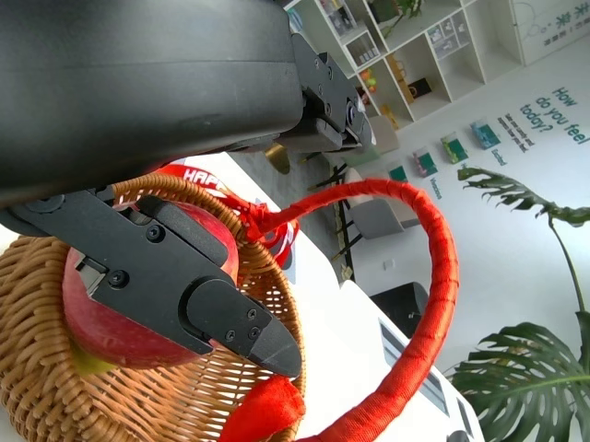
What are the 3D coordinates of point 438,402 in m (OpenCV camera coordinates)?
(0.314, 0.414, 0.823)

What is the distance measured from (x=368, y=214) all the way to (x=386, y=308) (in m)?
0.731

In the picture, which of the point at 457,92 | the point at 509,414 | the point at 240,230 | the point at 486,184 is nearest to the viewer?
the point at 240,230

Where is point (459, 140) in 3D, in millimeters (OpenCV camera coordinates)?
(1450, -735, 3307)

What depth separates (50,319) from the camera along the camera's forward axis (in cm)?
14.5

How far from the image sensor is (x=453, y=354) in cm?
233.4

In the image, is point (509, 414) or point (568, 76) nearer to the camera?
point (509, 414)

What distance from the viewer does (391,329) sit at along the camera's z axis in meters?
0.764

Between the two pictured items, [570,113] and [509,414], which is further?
[570,113]

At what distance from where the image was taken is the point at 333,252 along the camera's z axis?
3097 mm

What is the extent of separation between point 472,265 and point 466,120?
1539 mm

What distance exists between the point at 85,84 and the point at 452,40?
3984 mm

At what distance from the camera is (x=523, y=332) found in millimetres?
1309

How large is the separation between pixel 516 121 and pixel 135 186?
3524 millimetres

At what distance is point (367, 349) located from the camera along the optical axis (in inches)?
24.09

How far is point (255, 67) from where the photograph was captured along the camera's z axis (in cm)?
8.7

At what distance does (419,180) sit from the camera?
10.918 feet

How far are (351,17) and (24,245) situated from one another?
3.525 meters

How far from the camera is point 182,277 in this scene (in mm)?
106

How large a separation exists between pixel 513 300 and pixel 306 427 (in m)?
2.364

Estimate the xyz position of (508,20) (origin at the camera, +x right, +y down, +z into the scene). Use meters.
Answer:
(1.825, -1.760, 3.168)

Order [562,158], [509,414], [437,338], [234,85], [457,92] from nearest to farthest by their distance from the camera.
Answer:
[234,85] → [437,338] → [509,414] → [562,158] → [457,92]

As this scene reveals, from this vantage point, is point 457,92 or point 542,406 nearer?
point 542,406
